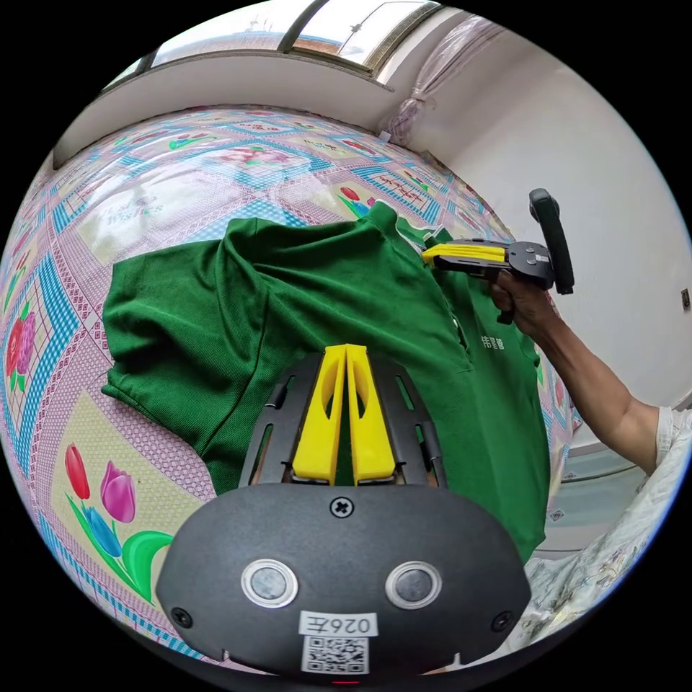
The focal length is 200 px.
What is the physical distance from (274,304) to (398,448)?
0.148 meters

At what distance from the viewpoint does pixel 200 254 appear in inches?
6.36

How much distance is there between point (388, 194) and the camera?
15.96 inches

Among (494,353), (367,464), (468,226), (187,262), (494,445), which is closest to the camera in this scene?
(367,464)

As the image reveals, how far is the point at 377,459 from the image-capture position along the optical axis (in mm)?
65

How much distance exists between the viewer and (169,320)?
0.118 metres

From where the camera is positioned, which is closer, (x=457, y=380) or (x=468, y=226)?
(x=457, y=380)

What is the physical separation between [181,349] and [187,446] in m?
0.074

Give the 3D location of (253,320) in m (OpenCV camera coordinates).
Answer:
(-0.082, -0.027, 0.161)

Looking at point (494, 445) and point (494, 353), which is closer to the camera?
point (494, 445)

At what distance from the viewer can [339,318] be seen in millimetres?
186

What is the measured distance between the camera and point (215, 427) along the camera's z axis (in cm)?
11.8

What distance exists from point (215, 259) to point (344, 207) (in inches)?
9.48

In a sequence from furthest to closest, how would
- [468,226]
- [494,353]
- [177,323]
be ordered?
[468,226]
[494,353]
[177,323]

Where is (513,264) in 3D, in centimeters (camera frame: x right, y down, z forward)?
(18.9, -10.0, 17.4)

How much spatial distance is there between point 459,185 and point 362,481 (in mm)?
1800

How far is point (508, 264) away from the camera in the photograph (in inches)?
7.15

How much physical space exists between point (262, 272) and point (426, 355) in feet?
0.636

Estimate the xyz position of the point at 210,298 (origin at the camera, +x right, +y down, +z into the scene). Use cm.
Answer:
(-12.7, -4.9, 15.6)

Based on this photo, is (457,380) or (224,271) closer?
(224,271)

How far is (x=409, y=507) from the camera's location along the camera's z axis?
0.147ft

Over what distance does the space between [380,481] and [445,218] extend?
73.0 cm

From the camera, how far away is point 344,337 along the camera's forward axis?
187 millimetres
